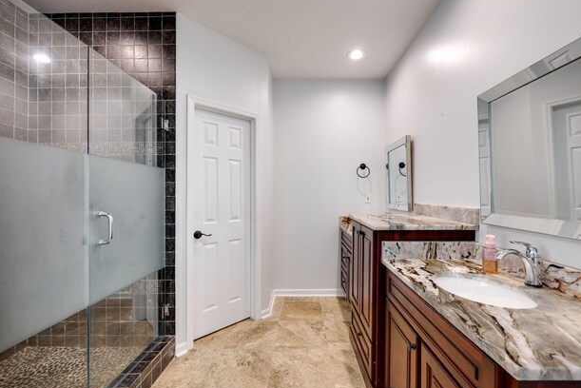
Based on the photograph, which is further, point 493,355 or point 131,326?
point 131,326

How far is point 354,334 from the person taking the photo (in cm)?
204

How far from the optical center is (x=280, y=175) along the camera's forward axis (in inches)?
124

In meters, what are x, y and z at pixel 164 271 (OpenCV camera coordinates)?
(-0.98, 0.60, 2.02)

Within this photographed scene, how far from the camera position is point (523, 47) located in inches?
45.8

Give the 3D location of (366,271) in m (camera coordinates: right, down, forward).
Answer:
(0.49, 0.50, 1.68)

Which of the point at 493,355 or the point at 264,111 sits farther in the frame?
the point at 264,111

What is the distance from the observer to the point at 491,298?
1.09 meters

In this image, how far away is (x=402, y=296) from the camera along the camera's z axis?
4.08 feet

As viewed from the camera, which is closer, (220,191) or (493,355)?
(493,355)

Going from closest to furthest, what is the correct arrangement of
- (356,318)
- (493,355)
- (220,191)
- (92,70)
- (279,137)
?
(493,355) < (92,70) < (356,318) < (220,191) < (279,137)

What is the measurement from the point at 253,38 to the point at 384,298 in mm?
2340

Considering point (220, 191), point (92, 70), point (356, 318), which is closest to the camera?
point (92, 70)

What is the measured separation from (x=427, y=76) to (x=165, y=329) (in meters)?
2.84

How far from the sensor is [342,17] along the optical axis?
6.73 feet

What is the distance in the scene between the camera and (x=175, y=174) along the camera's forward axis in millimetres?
2042

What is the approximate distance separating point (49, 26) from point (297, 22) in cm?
163

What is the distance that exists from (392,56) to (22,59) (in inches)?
112

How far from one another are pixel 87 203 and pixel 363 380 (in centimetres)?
203

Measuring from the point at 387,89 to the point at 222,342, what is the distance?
10.2 ft

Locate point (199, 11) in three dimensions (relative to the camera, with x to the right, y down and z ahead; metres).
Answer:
(-0.71, -1.41, 2.01)

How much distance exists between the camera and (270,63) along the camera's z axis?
279 centimetres

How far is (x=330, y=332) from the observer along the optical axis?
2330mm
